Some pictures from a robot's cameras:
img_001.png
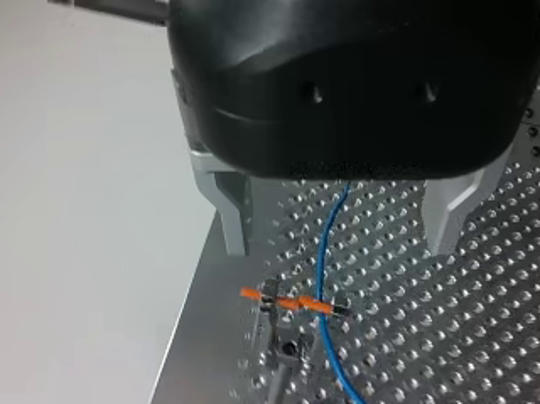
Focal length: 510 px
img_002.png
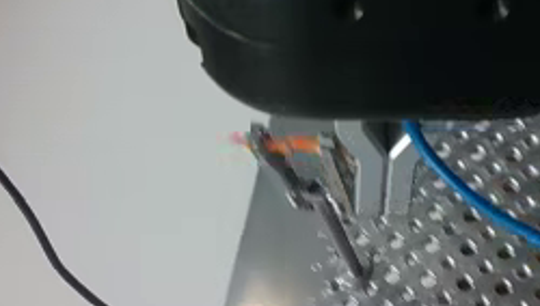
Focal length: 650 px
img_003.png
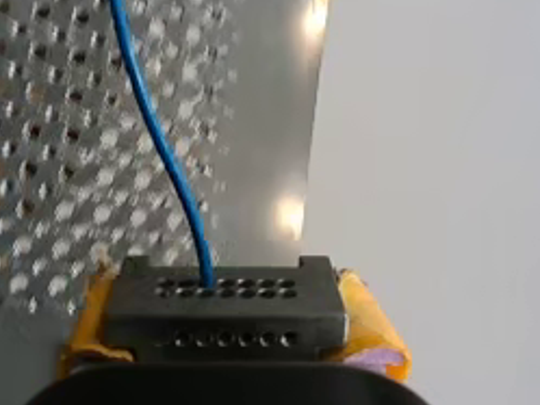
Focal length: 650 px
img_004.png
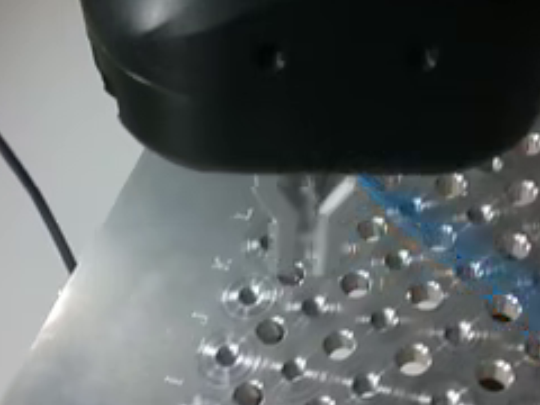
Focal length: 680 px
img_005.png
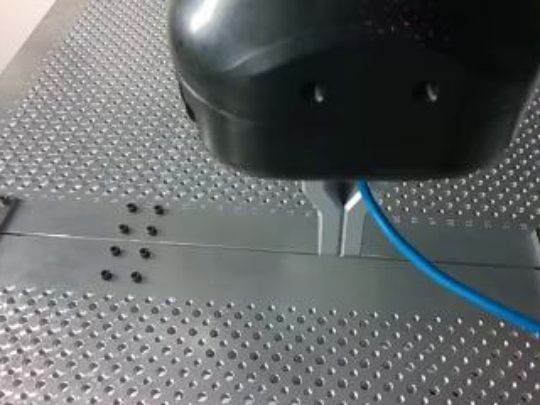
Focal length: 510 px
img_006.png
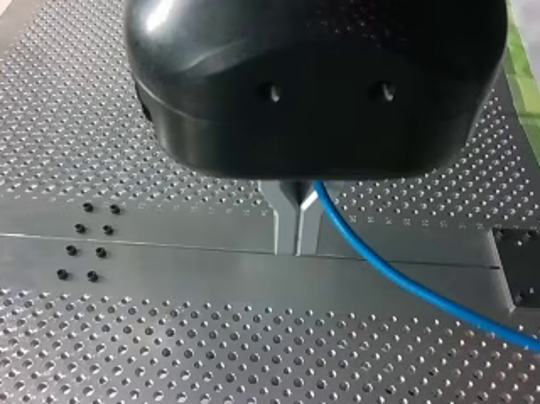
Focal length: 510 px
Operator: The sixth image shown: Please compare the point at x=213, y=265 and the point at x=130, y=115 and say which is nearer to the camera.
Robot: The point at x=213, y=265
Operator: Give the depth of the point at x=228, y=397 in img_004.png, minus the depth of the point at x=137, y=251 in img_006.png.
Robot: -35.2cm
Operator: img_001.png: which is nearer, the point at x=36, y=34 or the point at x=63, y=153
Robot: The point at x=63, y=153
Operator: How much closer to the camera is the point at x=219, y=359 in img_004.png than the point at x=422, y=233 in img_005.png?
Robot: 36.2cm
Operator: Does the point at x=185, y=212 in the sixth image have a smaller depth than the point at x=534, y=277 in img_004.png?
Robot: No
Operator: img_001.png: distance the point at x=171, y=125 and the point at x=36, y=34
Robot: About 21.1cm
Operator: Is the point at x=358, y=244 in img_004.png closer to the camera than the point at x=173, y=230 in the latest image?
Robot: Yes
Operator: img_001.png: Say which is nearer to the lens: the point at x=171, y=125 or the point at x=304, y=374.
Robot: The point at x=304, y=374
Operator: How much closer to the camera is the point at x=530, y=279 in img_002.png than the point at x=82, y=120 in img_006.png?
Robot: 34.1cm
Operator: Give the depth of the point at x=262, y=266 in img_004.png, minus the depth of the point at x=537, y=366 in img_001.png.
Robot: -14.5cm
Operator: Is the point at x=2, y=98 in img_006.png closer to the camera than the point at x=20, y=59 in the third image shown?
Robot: No
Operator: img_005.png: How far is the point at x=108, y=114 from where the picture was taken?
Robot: About 70.7cm
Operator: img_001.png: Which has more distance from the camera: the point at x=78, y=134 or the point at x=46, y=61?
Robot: The point at x=46, y=61
